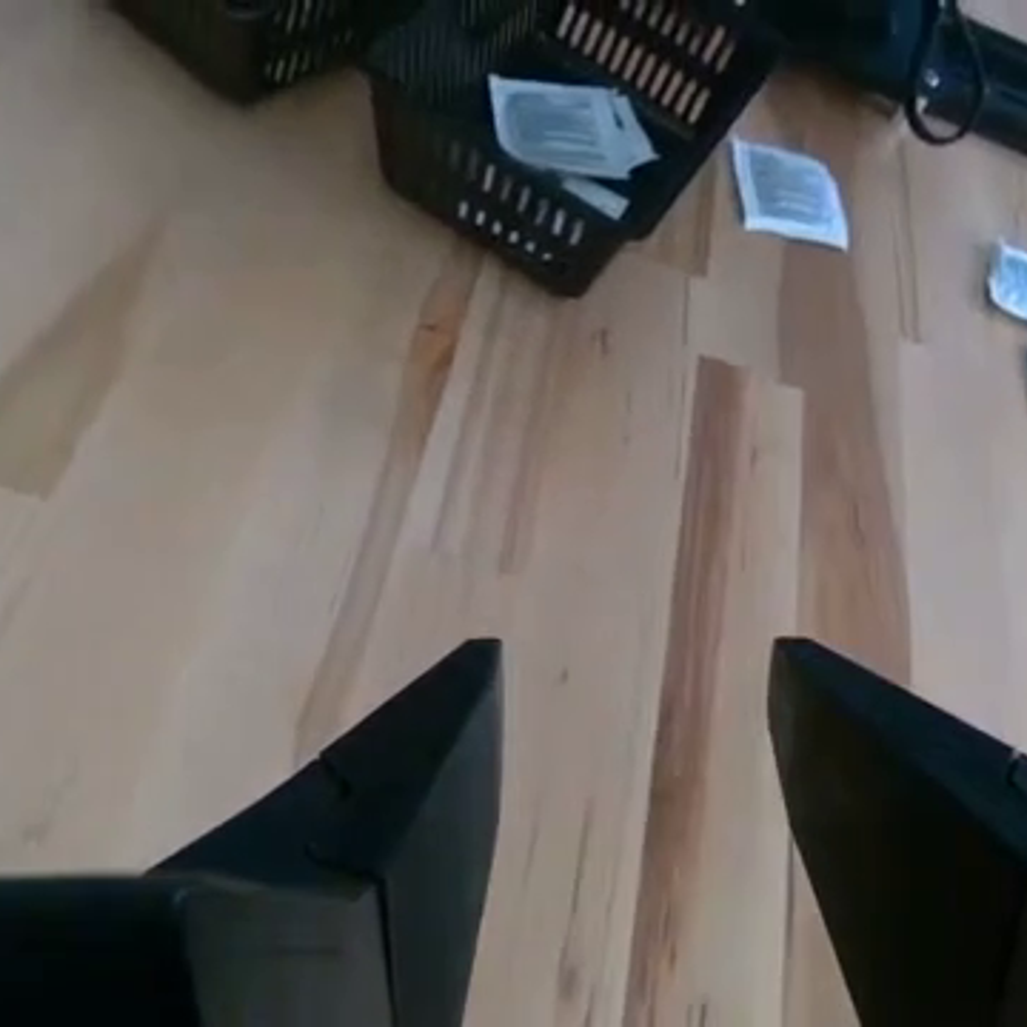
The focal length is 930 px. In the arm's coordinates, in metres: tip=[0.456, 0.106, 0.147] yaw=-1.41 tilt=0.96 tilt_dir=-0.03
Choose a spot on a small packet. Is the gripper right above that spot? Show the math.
Small packet: pixel (783, 181)
Spot straight below the gripper: (445, 905)
Gap right in the picture: about 0.129 m
Gap up in the picture: about 0.310 m
Picture right, in the arm's axes = (cos(yaw), sin(yaw)) = (cos(-1.41), sin(-1.41)) = (0.160, -0.987)
Picture up, in the arm's axes = (-sin(yaw), cos(yaw)) = (0.987, 0.160)
Move = gap right * picture right + gap up * picture up = 0.129 * (0.160, -0.987) + 0.310 * (0.987, 0.160) = (0.327, -0.078) m
New position = tip + move = (0.456, 0.106) + (0.327, -0.078) = (0.783, 0.028) m
Length of the move = sqrt(0.327^2 + (-0.078)^2) = 0.336 m
Lined up (within 0.02 m)? 0.336 >= 0.02, so no
